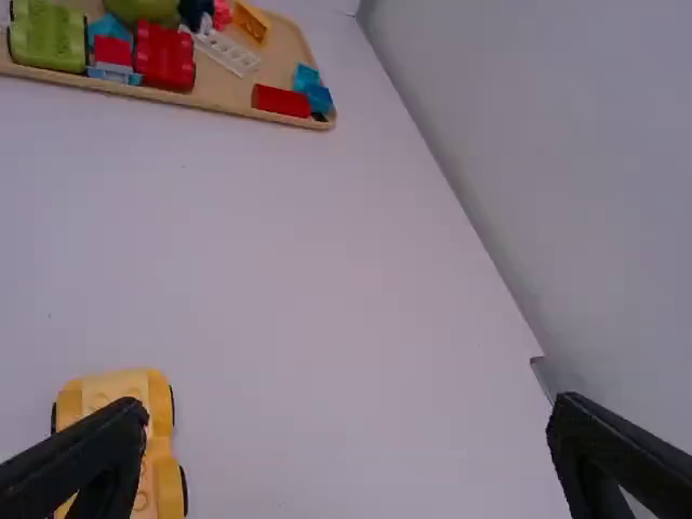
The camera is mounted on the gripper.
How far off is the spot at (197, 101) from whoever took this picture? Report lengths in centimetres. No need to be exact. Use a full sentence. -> The range from the camera to the spot at (197, 101) is 45 cm.
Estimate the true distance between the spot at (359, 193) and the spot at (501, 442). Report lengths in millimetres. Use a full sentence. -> From the spot at (359, 193) to the spot at (501, 442) it is 290 mm.
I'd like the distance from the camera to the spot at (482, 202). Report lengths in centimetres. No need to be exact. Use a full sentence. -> The spot at (482, 202) sits 56 cm from the camera.
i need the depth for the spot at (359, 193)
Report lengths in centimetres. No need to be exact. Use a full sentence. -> The distance from the camera to the spot at (359, 193) is 49 cm.
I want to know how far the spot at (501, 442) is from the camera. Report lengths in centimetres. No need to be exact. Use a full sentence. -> The distance between the lens and the spot at (501, 442) is 36 cm.
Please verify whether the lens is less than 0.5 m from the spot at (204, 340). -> Yes
